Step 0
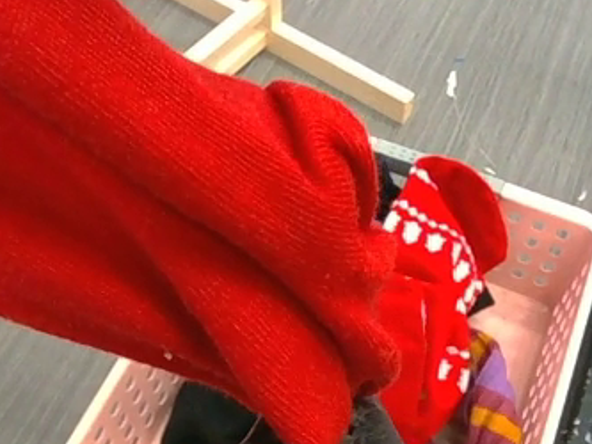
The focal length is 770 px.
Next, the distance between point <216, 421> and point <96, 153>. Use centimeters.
33.3 centimetres
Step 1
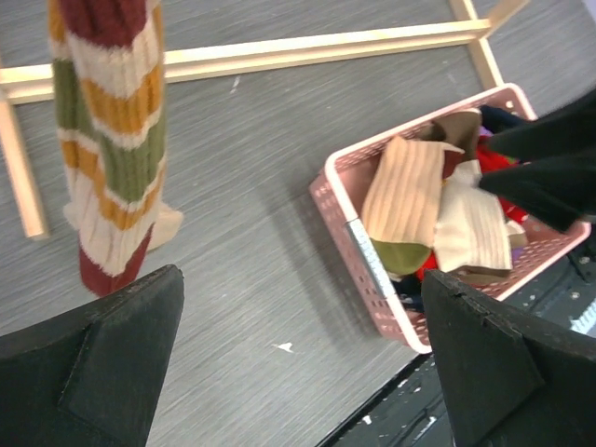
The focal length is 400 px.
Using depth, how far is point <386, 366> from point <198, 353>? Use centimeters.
20.5 centimetres
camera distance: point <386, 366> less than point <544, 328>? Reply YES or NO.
NO
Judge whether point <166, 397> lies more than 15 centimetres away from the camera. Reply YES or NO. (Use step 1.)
YES
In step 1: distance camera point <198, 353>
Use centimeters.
38.6 centimetres
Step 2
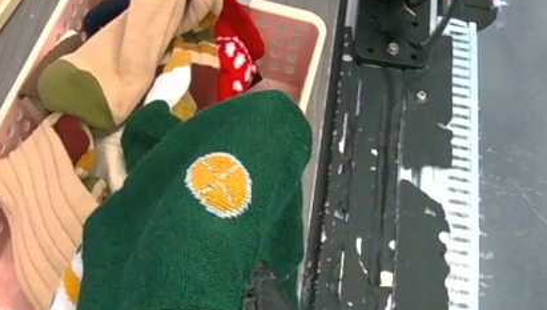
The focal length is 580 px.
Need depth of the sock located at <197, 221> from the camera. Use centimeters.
11.2 centimetres
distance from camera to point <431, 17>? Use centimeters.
57.9 centimetres
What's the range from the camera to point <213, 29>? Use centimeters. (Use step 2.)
45.5 centimetres
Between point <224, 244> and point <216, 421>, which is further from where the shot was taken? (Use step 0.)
point <216, 421>
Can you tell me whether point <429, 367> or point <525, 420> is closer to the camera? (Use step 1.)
point <525, 420>
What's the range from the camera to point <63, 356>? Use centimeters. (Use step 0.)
46.9 centimetres
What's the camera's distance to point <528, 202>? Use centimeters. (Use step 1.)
31.9 centimetres
